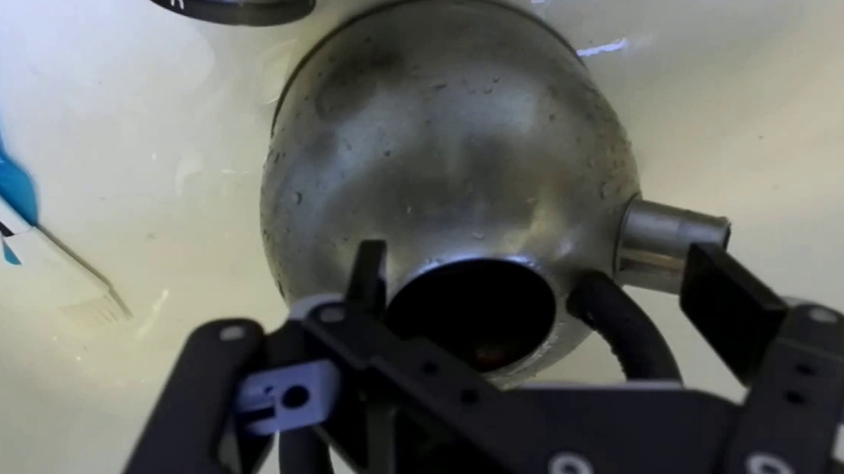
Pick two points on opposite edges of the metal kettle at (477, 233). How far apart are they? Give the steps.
True size ~ 18.2 cm
Edges: (313, 48), (577, 345)
Apparent size = sqrt((577 - 313)**2 + (345 - 48)**2) = 397 px
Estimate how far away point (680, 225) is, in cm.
21.8
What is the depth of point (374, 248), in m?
0.149
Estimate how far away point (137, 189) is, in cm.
32.3
